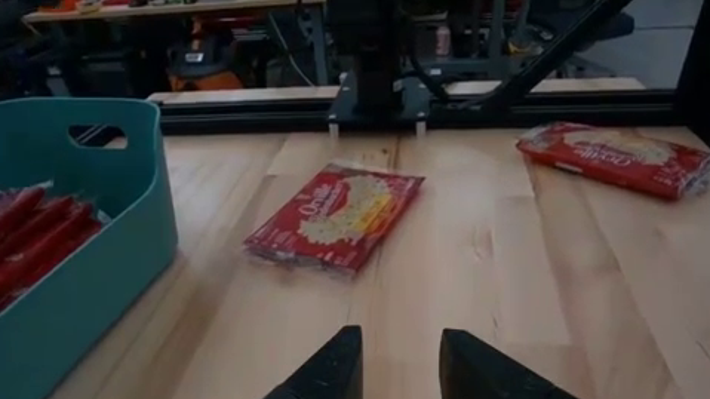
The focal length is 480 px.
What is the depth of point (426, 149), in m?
0.539
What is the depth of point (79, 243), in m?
0.357
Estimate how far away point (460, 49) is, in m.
3.153
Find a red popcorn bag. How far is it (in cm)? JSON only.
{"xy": [652, 166], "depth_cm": 44.4}
